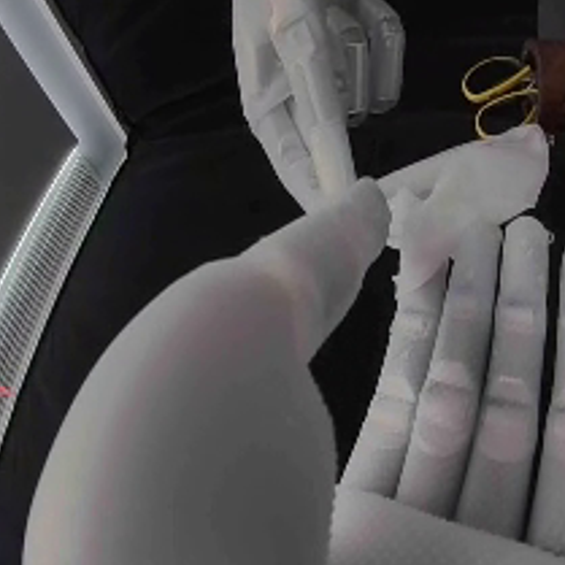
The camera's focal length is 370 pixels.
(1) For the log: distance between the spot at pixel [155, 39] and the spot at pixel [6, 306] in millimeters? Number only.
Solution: 959
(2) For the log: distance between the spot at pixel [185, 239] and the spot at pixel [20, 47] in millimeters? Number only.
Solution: 992
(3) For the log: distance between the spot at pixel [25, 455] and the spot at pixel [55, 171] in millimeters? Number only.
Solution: 890
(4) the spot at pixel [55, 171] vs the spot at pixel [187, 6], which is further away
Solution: spot at pixel [55, 171]
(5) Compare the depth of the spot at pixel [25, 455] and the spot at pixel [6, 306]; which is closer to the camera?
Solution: spot at pixel [25, 455]
